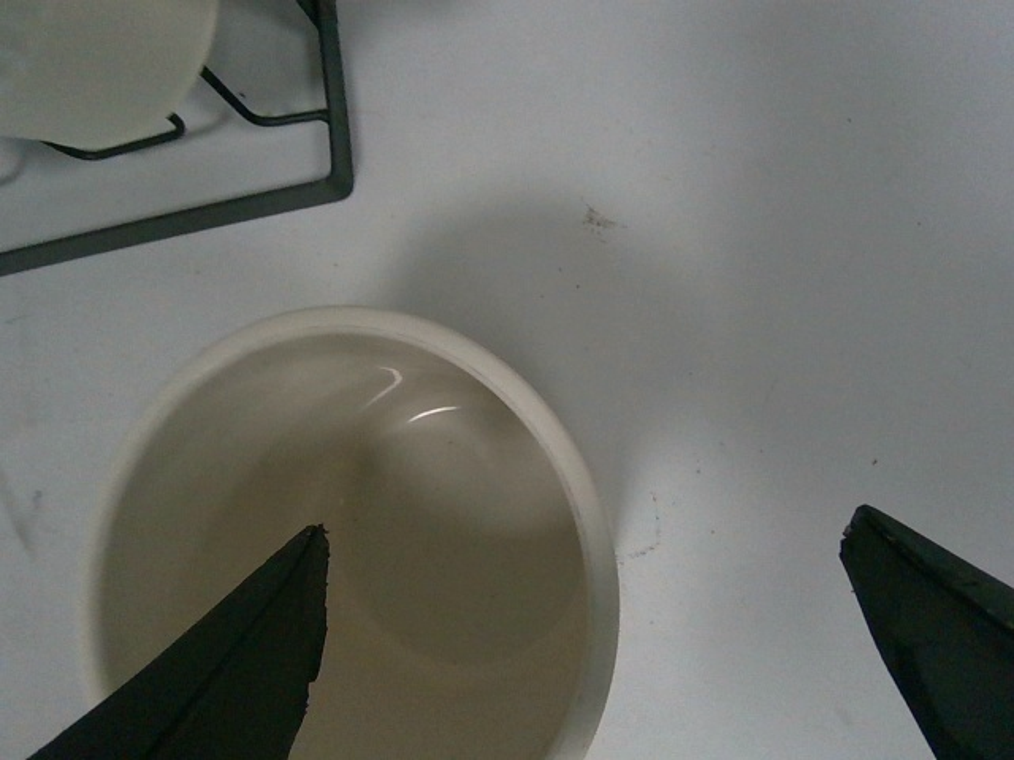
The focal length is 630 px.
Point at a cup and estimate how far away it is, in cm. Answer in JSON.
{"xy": [368, 423], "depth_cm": 18.6}
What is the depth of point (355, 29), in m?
0.21
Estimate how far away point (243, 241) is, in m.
0.21
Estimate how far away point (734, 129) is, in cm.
18.8
